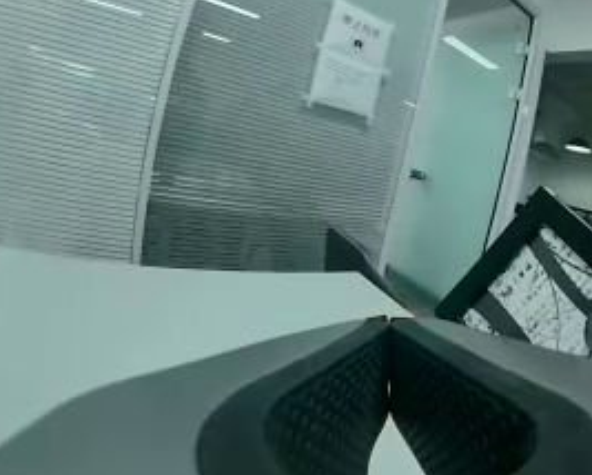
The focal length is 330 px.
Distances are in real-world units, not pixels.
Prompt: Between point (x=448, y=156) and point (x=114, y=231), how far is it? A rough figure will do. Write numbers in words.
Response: Eight feet

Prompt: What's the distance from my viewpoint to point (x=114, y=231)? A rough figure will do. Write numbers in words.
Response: Four feet

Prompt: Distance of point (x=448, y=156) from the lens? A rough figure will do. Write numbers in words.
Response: Eight feet

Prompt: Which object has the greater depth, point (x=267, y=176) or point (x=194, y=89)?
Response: Point (x=267, y=176)

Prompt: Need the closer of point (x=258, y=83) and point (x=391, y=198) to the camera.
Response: Point (x=258, y=83)

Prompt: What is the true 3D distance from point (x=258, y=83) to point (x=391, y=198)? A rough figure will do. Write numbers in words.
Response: Three feet

